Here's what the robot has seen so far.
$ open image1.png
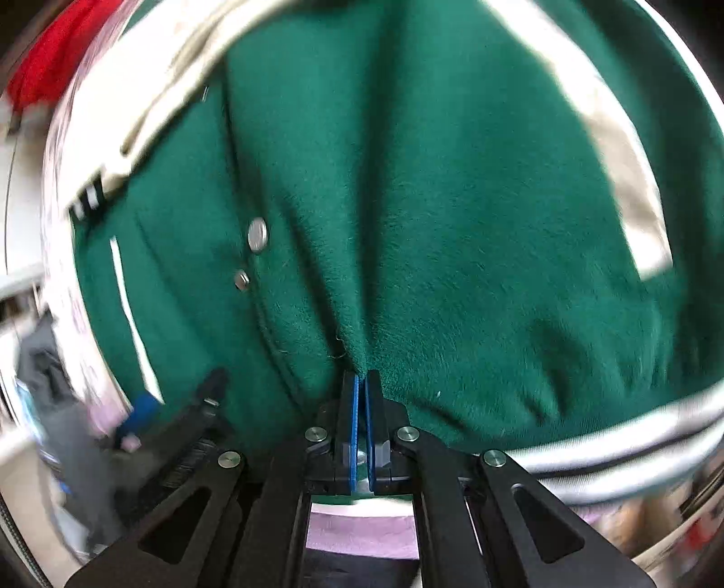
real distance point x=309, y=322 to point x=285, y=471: 68 mm
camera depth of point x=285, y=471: 61 mm
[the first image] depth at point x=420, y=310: 112 mm
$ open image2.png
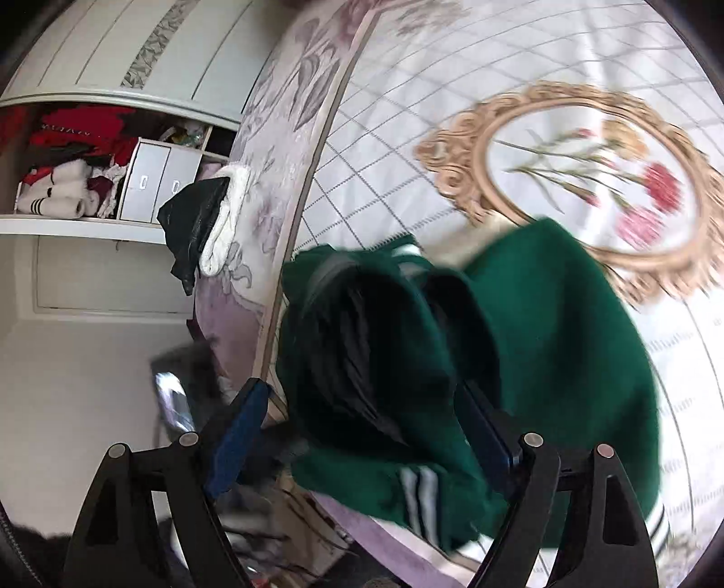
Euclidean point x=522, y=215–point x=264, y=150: 609 mm
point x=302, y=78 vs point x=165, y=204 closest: point x=302, y=78
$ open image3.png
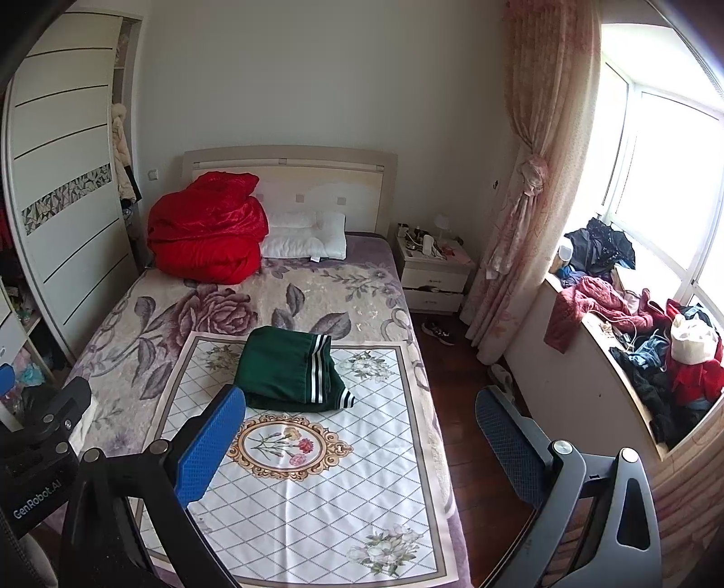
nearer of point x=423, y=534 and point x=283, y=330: point x=423, y=534
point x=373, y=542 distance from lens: 632 mm
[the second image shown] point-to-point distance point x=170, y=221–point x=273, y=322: 665 mm
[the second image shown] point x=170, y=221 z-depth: 756 mm
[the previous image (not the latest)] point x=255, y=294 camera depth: 534 mm
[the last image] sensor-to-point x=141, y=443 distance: 711 mm
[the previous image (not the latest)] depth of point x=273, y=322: 459 mm
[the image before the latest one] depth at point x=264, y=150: 575 mm
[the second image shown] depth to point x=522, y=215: 202 mm
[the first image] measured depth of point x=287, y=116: 104 mm
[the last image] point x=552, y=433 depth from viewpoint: 1551 mm
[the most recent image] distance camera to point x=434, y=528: 680 mm
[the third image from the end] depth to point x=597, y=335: 94 mm
